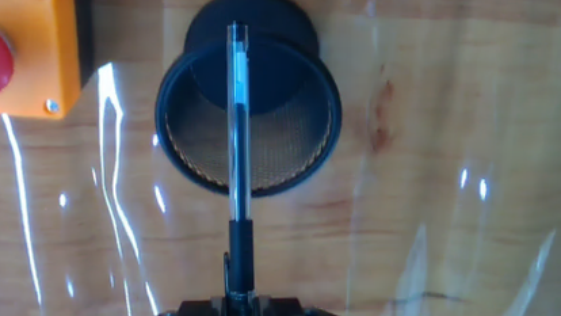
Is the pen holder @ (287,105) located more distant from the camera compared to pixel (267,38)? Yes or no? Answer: Yes
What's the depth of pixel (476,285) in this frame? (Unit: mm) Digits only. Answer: 452
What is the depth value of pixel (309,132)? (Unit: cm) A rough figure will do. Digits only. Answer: 32
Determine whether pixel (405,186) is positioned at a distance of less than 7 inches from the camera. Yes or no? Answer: No
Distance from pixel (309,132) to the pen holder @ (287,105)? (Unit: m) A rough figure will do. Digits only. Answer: 0.06
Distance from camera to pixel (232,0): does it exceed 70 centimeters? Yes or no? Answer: No
